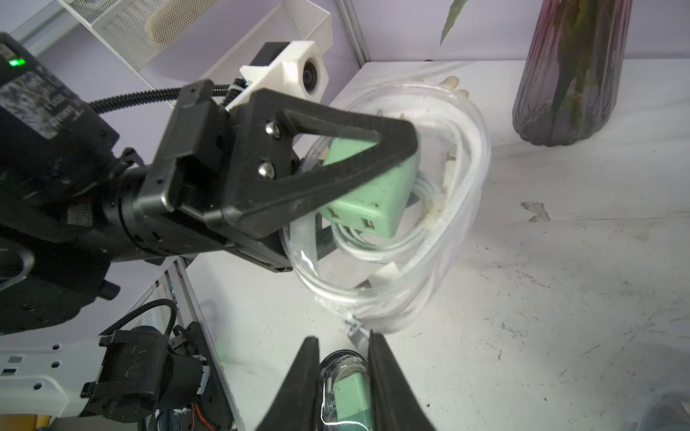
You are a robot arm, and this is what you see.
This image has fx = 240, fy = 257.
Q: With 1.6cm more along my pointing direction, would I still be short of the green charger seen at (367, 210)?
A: Yes.
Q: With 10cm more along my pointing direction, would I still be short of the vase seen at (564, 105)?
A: Yes.
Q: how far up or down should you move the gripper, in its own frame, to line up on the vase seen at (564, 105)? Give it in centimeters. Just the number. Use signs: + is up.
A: 6
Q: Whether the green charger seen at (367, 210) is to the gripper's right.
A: Yes.
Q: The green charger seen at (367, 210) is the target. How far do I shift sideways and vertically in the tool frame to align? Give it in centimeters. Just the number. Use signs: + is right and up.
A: [1, 4]
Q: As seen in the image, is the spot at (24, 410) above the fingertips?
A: No.
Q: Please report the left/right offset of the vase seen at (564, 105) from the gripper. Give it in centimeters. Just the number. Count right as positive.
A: 27
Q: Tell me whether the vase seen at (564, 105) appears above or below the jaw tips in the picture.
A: Above.
